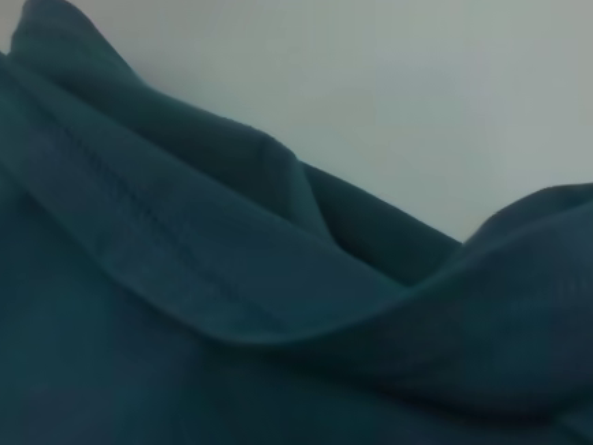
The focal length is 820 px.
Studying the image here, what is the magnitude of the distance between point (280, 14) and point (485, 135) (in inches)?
3.32

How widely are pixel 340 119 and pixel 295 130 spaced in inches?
0.66

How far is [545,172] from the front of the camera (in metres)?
0.287

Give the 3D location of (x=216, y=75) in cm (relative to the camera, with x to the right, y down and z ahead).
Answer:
(-2.7, -5.0, 27.8)

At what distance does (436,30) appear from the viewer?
0.304 metres

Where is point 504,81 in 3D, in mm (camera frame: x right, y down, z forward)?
(76, -52, 300)

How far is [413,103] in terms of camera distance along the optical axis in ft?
0.946

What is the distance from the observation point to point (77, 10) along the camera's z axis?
0.277 m

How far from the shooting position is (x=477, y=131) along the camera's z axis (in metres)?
0.289

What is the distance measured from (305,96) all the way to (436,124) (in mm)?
47

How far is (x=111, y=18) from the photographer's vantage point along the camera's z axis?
11.00 inches

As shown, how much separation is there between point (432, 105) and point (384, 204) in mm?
45

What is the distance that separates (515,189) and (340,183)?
0.061m

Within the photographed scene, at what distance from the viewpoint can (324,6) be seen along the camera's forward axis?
29.9cm

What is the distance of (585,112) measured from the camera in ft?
0.990

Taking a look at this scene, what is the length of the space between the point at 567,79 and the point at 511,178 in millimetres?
52

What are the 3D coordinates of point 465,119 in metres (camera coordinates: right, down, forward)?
(0.059, -0.036, 0.290)

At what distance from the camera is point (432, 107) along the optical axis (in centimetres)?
28.9
